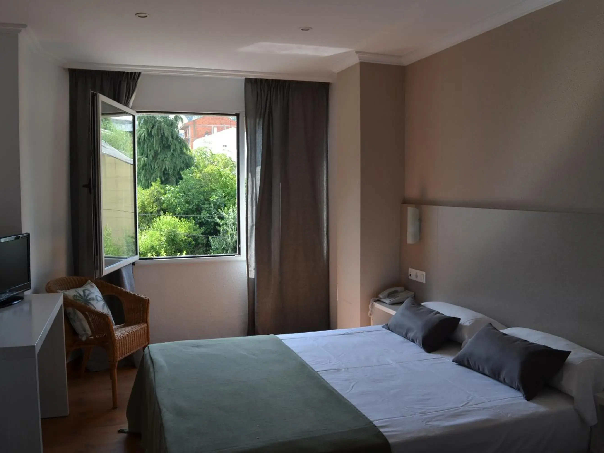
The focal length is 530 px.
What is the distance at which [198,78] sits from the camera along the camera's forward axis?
15.9 feet

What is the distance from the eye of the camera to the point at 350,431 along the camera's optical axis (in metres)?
2.18

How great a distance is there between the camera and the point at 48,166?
4086 mm

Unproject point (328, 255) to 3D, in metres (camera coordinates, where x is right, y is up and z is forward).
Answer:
(0.26, -0.28, 5.09)

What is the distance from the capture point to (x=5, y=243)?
10.2 ft

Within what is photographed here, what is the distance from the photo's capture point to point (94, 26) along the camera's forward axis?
341 centimetres

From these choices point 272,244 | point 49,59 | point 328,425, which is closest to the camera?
point 328,425

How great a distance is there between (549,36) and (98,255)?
328 centimetres

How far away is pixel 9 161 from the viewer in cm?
344

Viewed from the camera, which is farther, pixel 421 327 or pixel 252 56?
pixel 252 56

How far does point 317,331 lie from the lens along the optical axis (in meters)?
4.23

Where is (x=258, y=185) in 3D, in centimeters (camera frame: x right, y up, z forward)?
(-41, 38, 490)

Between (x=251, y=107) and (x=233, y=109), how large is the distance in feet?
0.67

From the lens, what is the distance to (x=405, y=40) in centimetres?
377

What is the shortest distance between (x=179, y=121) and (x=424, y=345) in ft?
10.2

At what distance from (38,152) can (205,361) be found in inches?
83.0

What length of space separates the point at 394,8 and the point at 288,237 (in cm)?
240

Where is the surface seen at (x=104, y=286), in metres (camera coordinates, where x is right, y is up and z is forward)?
(-1.58, -0.48, 4.23)

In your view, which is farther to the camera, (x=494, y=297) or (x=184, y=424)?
(x=494, y=297)

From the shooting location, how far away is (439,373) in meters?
2.82

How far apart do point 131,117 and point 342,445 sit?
137 inches

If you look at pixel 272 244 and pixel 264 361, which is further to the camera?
pixel 272 244

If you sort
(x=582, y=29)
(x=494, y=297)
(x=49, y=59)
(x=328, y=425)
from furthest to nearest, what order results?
1. (x=49, y=59)
2. (x=494, y=297)
3. (x=582, y=29)
4. (x=328, y=425)
